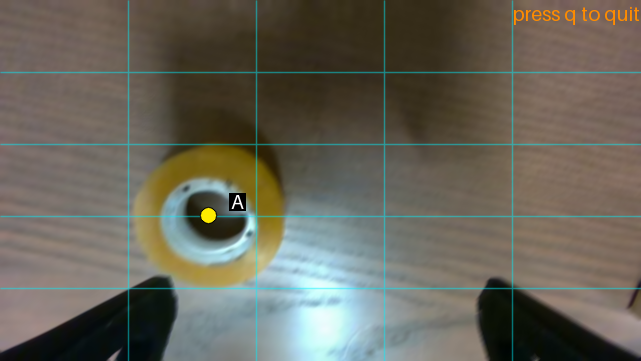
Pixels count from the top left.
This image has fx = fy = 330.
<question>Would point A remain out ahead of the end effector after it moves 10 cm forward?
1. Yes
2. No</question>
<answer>2. No</answer>
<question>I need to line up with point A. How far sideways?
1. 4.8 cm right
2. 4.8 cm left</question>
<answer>2. 4.8 cm left</answer>
